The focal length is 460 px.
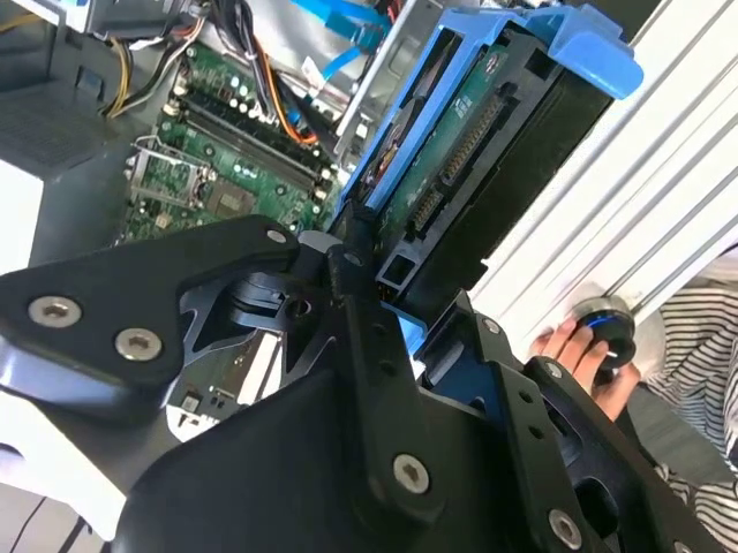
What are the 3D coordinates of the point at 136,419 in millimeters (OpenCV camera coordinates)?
(-35, 22, 68)

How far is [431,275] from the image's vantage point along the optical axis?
0.417 feet

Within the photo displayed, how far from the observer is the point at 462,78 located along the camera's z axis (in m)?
0.13

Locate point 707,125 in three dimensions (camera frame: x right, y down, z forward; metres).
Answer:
(0.300, -0.131, 0.399)

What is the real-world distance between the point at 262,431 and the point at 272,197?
39.8cm

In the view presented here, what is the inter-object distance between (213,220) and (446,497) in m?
0.44

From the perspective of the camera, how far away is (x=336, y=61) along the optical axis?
332mm

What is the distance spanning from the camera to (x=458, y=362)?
0.12m

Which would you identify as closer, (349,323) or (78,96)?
(349,323)

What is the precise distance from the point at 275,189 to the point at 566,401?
14.76 inches

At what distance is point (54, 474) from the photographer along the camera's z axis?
2.61 inches

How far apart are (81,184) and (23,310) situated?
0.34m

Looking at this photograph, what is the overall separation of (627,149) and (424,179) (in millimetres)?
376

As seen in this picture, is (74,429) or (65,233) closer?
(74,429)

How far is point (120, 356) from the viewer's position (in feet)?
0.22

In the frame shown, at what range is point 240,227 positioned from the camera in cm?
10.9

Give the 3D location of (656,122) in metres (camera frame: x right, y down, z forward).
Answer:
(0.257, -0.134, 0.402)

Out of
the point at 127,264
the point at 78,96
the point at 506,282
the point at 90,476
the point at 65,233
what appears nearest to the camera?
the point at 90,476

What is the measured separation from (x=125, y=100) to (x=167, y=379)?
16.30 inches

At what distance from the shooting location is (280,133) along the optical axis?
39.8 centimetres

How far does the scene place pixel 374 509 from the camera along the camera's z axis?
6.1 centimetres

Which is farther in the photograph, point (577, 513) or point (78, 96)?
point (78, 96)

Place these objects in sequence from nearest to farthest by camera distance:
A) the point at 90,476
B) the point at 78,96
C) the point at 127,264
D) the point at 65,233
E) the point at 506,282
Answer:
1. the point at 90,476
2. the point at 127,264
3. the point at 65,233
4. the point at 78,96
5. the point at 506,282
